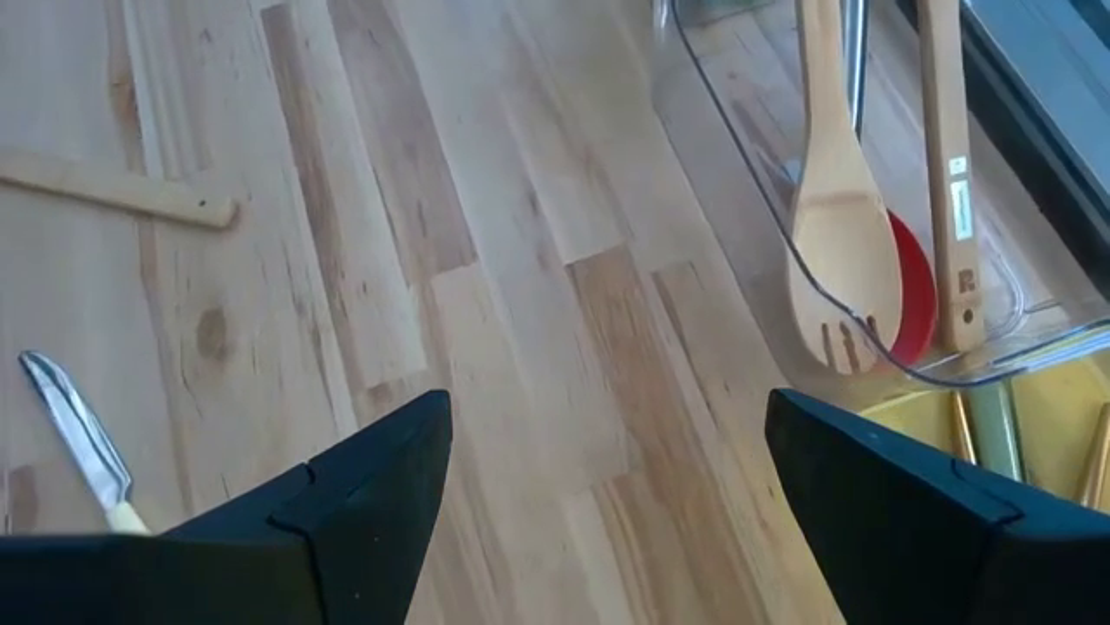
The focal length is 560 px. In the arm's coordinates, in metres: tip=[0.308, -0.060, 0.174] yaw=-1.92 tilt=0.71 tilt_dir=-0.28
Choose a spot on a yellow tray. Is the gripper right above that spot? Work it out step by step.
Yellow tray: pixel (1062, 393)
Where the gripper would land: (606, 478)
Offset right in the image ≈ 0.239 m
Offset up in the image ≈ 0.041 m
Image right, in the arm's axes = (cos(yaw), sin(yaw)) = (cos(-1.92), sin(-1.92)) = (-0.342, -0.940)
Image up, in the arm's axes = (-sin(yaw), cos(yaw)) = (0.940, -0.342)
Move = offset right × image right + offset up × image up = 0.239 × (-0.342, -0.940) + 0.041 × (0.940, -0.342) = (-0.043, -0.239) m
New position = tip + move = (0.308, -0.060) + (-0.043, -0.239) = (0.265, -0.299) m
Length of the move = √((-0.043)² + (-0.239)²) = 0.243 m
Lined up (within 0.02 m)? 0.243 ≥ 0.02, so no
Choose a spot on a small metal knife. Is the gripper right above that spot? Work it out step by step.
Small metal knife: pixel (97, 459)
Where the gripper would land: (606, 478)
Offset right in the image ≈ -0.263 m
Offset up in the image ≈ 0.007 m
Image right, in the arm's axes = (cos(yaw), sin(yaw)) = (cos(-1.92), sin(-1.92)) = (-0.342, -0.940)
Image up, in the arm's axes = (-sin(yaw), cos(yaw)) = (0.940, -0.342)
Move = offset right × image right + offset up × image up = -0.263 × (-0.342, -0.940) + 0.007 × (0.940, -0.342) = (0.097, 0.245) m
New position = tip + move = (0.308, -0.060) + (0.097, 0.245) = (0.405, 0.185) m
Length of the move = √(0.097² + 0.245²) = 0.264 m
Lined up (within 0.02 m)? 0.264 ≥ 0.02, so no
